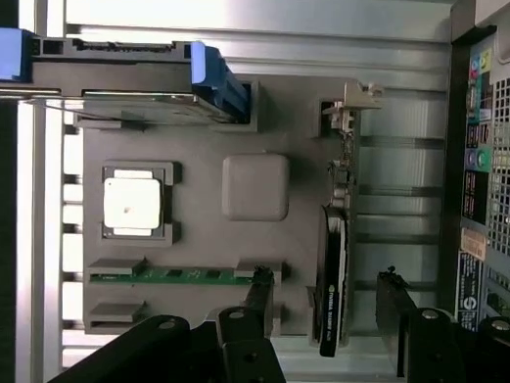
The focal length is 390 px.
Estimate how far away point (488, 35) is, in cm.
26.8
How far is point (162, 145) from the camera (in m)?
0.302
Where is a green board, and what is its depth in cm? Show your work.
Location: (197, 276)
Opposite edges: (91, 274), (234, 276)
Size in pixels = sqrt((234 - 91)**2 + (276 - 274)**2) = 143 px
True size ~ 10.5 cm
Depth = focal length * true size / size in pixels = 390 * 10.5 / 143 = 28.6 cm
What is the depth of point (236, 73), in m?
0.302
